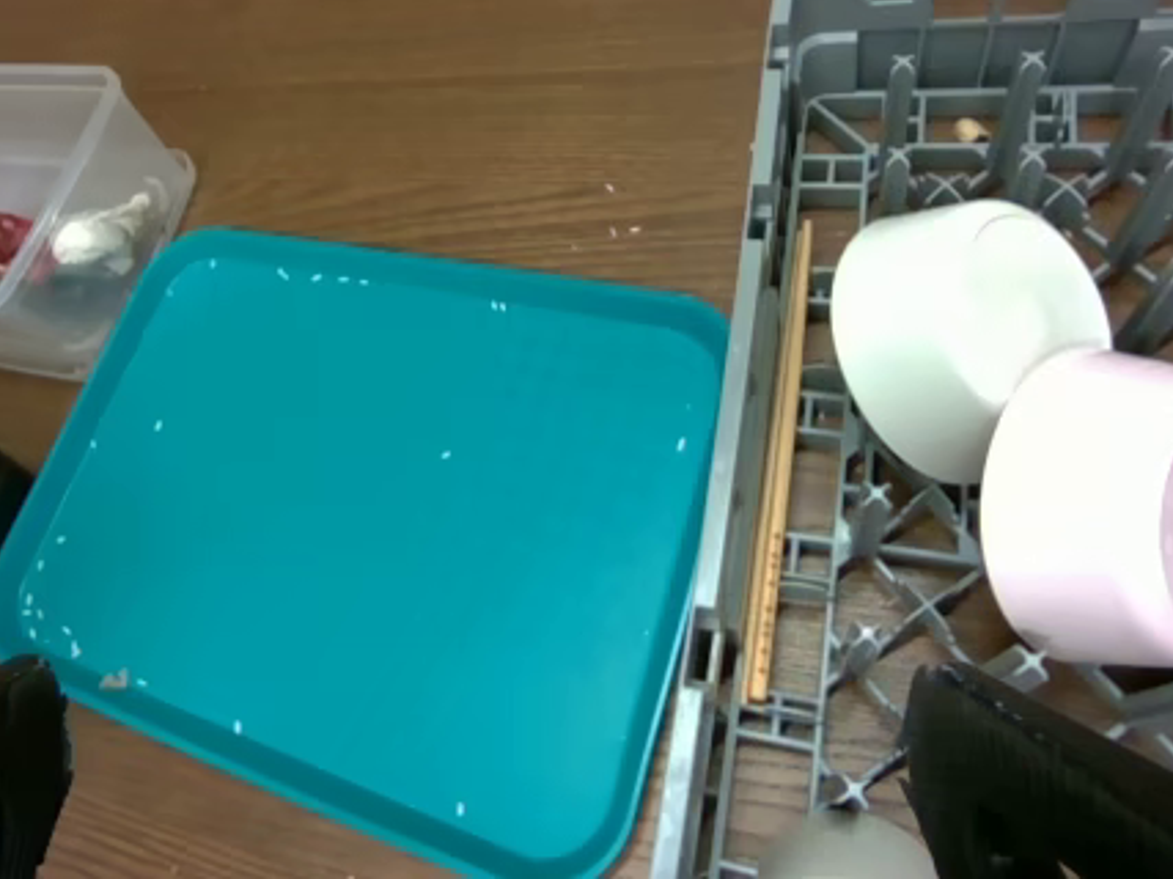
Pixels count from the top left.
How wide is the white bowl @ (968, 300), for grasping purposes in inches?
4.1 inches.

Need depth of the teal tray from the camera. Answer in inches.
19.4 inches.

